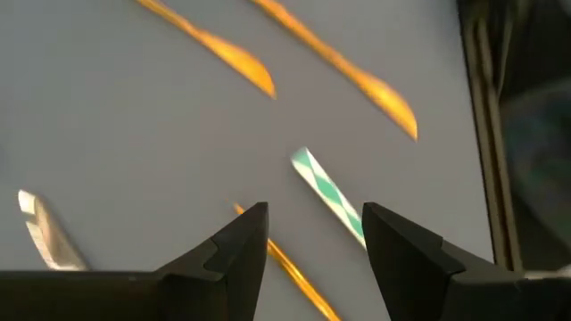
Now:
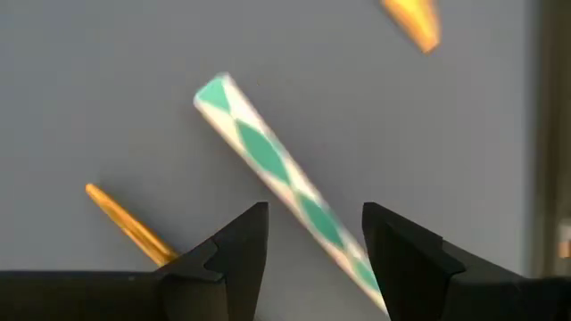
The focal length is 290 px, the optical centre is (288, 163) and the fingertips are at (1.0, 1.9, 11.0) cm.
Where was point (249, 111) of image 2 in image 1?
[320, 168]
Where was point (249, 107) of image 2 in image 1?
[319, 166]
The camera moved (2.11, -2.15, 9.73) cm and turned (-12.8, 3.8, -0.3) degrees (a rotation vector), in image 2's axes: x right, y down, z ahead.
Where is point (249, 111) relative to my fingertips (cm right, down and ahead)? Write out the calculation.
In image 1: (320, 168)
Lens distortion: small
Corrected for the turn = (320, 168) rotated by (12.8, -3.8, 0.3) degrees = (301, 103)
Parallax in x = 301 − 249 = 52 px
Pixels from centre = 301 − 288 = 13 px
Depth = (focal length × move right − pixels from centre × move ahead) ÷ parallax = (290 × 2.11 − 13 × 9.73) ÷ 52 = (611.9 − 126.49) ÷ 52 = 485.41 ÷ 52 = 9.3 cm
Right of the camera = (x − centre x) × depth ÷ focal length = (249 − 288) × 9.3 ÷ 290 = -1.3 cm
Down from the camera = (y − centre y) × depth ÷ focal length = (111 − 163) × 9.3 ÷ 290 = -1.7 cm
Offset = (right, down, depth) − fingertips = (-1.3, -1.7, 9.3) − (1.0, 1.9, 11.0) = (-2.3, -3.6, -1.7) cm
Is that point where the fingertips would close? no
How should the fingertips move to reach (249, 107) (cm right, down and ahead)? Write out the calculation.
In image 1: (319, 166)
Lens distortion: small
Corrected for the turn = (319, 166) rotated by (12.8, -3.8, 0.3) degrees = (300, 101)
Parallax in x = 300 − 249 = 51 px
Pixels from centre = 300 − 288 = 12 px
Depth = (focal length × move right − pixels from centre × move ahead) ÷ parallax = (290 × 2.11 − 12 × 9.73) ÷ 51 = (611.9 − 116.76) ÷ 51 = 495.14 ÷ 51 = 9.7 cm
Right of the camera = (x − centre x) × depth ÷ focal length = (249 − 288) × 9.7 ÷ 290 = -1.3 cm
Down from the camera = (y − centre y) × depth ÷ focal length = (107 − 163) × 9.7 ÷ 290 = -1.9 cm
Offset = (right, down, depth) − fingertips = (-1.3, -1.9, 9.7) − (1.0, 1.9, 11.0) = (-2.3, -3.8, -1.3) cm
Is that point where the fingertips would close? no
